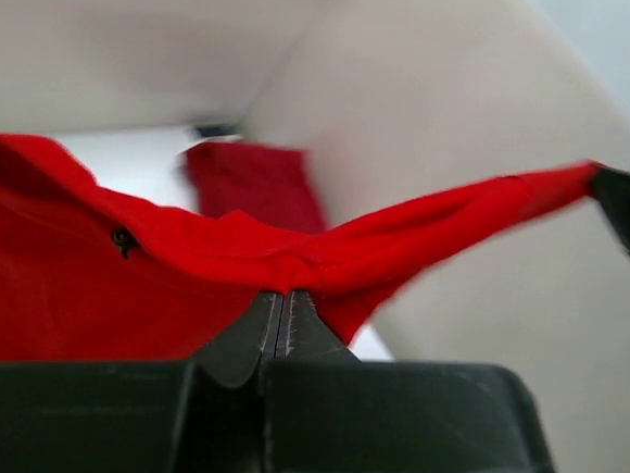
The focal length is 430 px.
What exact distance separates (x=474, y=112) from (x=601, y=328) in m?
0.396

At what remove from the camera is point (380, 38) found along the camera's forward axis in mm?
781

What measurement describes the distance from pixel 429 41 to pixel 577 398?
2.120 feet

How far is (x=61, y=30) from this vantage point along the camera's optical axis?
54.2 cm

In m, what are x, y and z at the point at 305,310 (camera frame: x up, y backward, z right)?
(-0.019, -0.111, -0.002)

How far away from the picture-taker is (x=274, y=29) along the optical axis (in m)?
0.810

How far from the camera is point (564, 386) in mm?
717

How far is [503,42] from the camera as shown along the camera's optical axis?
670 mm

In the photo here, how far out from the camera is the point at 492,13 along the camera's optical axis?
26.39 inches

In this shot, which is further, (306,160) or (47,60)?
(306,160)

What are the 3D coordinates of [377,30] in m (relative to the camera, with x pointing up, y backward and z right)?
(0.374, -0.782, 0.114)

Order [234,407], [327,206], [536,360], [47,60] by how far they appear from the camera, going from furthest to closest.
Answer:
[327,206]
[536,360]
[47,60]
[234,407]

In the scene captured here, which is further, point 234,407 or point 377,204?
point 377,204

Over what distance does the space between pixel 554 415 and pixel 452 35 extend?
66.8 centimetres

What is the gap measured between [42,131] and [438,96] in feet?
2.158

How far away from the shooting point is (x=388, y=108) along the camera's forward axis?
803 mm

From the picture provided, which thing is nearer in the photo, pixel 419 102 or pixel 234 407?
pixel 234 407

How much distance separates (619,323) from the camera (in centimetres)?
65.3

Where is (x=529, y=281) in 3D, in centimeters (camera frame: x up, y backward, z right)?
(-7.4, -71.5, 35.6)

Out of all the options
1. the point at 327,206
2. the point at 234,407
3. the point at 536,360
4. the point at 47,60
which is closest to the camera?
the point at 234,407

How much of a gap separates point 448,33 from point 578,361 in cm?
57.8

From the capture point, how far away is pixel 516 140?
689mm

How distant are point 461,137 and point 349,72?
10.06 inches
